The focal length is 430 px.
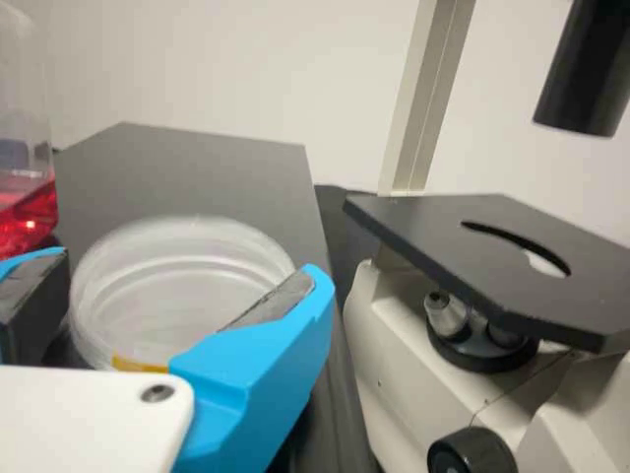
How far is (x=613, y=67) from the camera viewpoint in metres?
0.23

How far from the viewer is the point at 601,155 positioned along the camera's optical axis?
106.1 centimetres

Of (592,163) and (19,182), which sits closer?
(19,182)

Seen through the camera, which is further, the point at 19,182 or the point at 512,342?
the point at 512,342

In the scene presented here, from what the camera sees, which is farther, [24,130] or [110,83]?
[110,83]

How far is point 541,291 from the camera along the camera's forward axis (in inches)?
9.20

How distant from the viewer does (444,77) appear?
370mm

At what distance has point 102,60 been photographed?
38.21 inches

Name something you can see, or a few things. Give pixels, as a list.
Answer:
- lid [181, 261]

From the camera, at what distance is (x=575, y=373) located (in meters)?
0.24

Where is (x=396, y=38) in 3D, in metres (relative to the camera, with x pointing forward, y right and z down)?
(0.958, 0.178, -0.436)

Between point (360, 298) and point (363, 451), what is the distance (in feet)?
0.77

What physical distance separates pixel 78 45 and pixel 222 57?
0.32m

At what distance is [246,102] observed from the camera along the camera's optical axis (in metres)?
1.00

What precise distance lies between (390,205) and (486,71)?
82.2cm

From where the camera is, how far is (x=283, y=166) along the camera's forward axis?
493mm

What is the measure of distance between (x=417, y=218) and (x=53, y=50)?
1007 mm

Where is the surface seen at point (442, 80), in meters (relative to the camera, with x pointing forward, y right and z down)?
(0.371, 0.109, -0.134)
